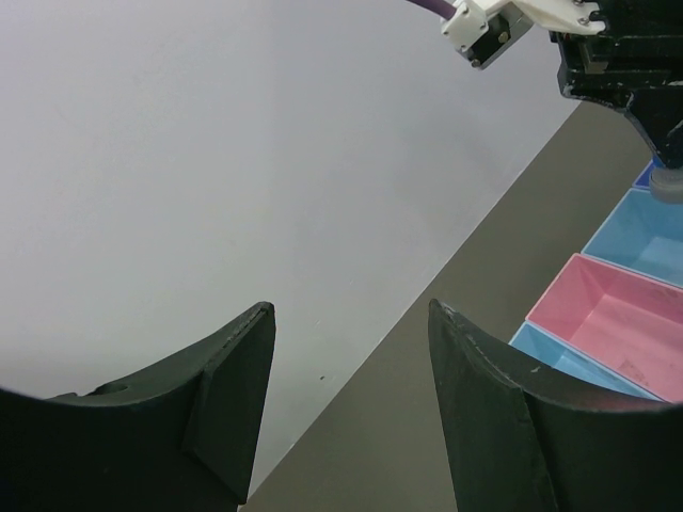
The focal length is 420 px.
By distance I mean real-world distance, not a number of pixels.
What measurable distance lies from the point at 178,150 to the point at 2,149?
0.144m

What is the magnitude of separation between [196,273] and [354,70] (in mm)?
281

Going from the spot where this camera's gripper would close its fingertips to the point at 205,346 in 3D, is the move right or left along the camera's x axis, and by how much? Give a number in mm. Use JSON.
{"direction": "left", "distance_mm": 35}

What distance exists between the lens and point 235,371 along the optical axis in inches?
3.94

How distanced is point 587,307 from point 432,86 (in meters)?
0.293

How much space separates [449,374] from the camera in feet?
0.374

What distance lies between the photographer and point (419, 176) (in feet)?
1.704

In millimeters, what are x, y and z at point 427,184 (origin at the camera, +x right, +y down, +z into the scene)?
(102, -92, 527)

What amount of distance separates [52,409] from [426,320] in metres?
0.526

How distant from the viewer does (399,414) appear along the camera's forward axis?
0.491m

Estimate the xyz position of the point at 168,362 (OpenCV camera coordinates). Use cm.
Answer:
(-3.9, 2.3, 9.1)

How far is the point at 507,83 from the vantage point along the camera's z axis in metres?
0.520

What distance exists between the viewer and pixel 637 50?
0.208m

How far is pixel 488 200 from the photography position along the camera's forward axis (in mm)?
570

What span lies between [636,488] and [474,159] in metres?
0.535

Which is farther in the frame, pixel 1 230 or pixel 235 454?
pixel 1 230

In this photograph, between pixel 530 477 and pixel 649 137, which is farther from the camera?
pixel 649 137

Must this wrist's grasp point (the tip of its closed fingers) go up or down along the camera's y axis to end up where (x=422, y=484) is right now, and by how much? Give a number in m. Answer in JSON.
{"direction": "down", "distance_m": 0.214}

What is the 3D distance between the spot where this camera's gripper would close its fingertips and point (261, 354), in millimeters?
36

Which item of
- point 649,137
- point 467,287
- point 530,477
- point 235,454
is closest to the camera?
point 530,477

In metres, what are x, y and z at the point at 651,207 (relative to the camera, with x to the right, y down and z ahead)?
(0.264, -0.043, 0.357)

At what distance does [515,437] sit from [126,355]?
1.610ft

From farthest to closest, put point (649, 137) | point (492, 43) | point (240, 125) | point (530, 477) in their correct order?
point (240, 125) > point (649, 137) > point (492, 43) > point (530, 477)

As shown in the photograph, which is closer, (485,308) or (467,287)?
(485,308)

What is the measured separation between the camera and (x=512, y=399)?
69mm

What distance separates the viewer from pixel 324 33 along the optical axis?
42.4 centimetres

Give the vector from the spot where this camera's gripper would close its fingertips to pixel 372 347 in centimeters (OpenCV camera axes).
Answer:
(3.6, 10.8, 43.5)
